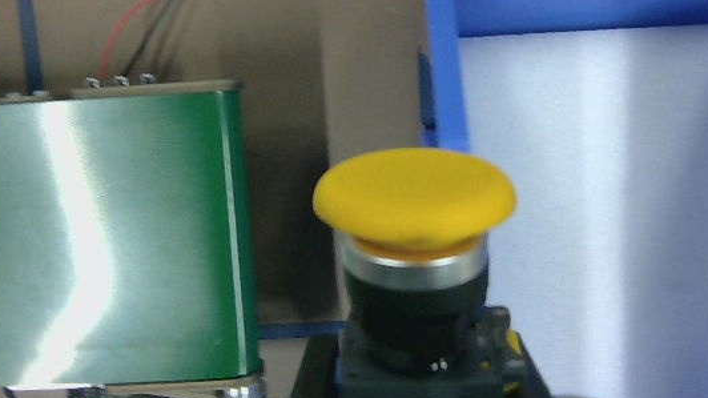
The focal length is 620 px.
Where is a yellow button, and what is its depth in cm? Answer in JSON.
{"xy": [414, 200], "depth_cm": 12.9}
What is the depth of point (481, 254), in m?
0.132
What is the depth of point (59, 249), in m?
0.318
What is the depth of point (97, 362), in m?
0.323
